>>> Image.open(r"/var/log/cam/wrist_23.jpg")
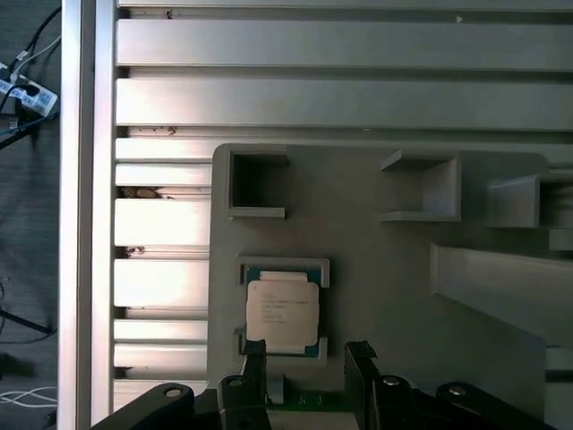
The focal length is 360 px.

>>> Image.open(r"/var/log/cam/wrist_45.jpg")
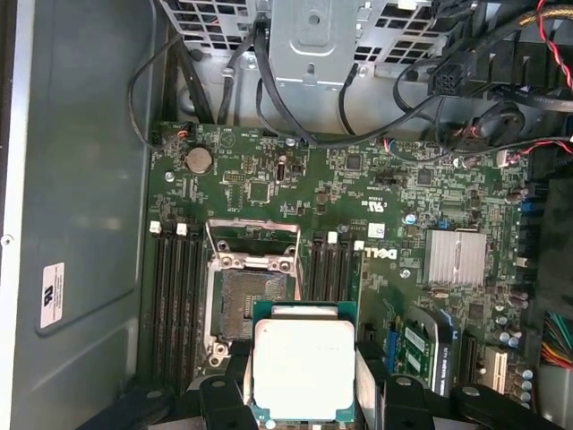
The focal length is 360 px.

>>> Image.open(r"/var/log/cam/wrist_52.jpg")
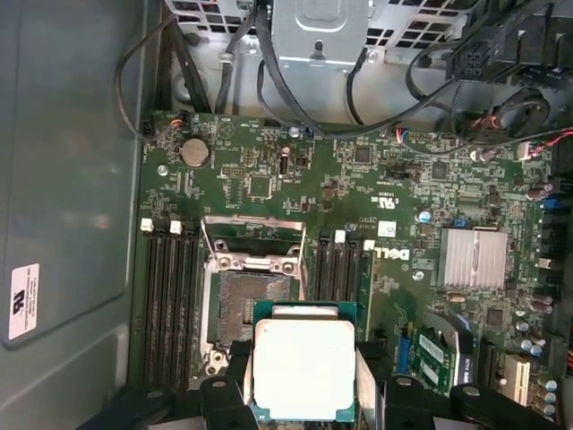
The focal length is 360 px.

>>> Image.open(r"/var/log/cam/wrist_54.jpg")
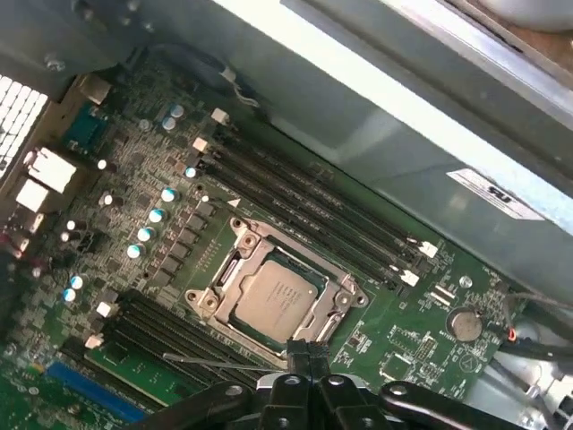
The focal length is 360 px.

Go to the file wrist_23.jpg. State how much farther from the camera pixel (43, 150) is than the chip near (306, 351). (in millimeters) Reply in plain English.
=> That's about 841 millimeters.
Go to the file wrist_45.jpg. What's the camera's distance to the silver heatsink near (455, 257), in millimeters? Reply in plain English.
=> I'd say 281 millimeters.
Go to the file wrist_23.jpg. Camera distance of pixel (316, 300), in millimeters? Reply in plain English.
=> 211 millimeters or so.
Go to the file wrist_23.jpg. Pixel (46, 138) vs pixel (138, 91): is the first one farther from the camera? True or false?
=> true
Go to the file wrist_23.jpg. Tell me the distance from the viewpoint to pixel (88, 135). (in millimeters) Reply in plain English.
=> About 234 millimeters from the camera.
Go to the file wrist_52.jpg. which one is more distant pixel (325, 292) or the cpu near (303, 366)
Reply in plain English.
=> Pixel (325, 292) lies farther out.
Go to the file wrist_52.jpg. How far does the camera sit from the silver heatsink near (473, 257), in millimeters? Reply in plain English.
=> 256 millimeters.
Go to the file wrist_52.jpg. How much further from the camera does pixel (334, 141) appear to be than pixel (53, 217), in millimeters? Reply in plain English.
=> Pixel (334, 141) is farther by 94 millimeters.
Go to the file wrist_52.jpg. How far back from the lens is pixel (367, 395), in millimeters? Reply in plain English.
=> About 121 millimeters.
